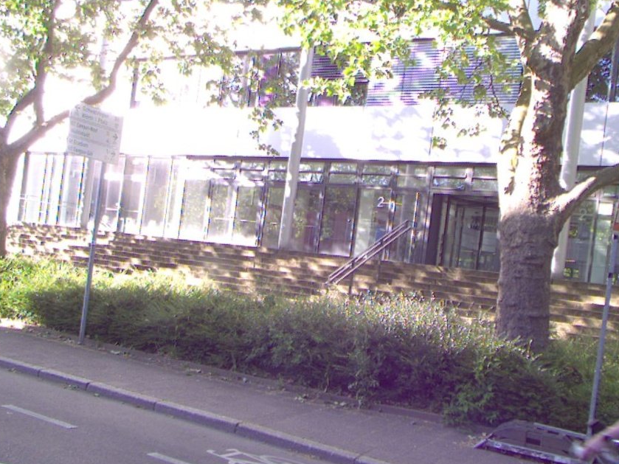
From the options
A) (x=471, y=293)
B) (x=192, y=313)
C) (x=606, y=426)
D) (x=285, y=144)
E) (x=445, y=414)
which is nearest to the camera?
(x=606, y=426)

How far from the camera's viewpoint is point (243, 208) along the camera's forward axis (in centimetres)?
3072

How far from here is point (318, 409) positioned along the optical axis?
27.9 feet

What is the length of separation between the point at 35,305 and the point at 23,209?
74.0ft

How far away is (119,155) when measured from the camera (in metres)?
11.5

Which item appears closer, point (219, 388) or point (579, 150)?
point (219, 388)

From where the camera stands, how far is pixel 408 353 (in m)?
8.73

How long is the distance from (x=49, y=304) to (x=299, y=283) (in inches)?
277

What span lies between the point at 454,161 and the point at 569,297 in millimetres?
7652

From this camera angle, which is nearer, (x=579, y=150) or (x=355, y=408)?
(x=355, y=408)

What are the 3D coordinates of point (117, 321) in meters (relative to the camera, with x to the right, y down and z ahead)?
(-2.95, 1.33, 11.12)

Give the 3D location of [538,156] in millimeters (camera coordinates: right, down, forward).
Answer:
(2702, -859, 8716)

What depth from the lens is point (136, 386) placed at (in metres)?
8.68

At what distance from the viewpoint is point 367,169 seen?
24.8 meters

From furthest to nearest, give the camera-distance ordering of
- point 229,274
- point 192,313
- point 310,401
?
point 229,274
point 192,313
point 310,401

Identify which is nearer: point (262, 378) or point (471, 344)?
point (471, 344)

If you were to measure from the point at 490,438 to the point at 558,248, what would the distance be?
2521 mm

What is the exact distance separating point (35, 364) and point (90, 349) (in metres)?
1.77

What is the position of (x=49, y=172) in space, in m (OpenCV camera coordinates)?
(-12.13, -2.68, 34.11)

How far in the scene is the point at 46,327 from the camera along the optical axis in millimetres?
12128

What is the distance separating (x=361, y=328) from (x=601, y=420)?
2958 mm

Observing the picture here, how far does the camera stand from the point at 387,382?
9.13 metres

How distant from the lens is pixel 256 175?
3192 centimetres
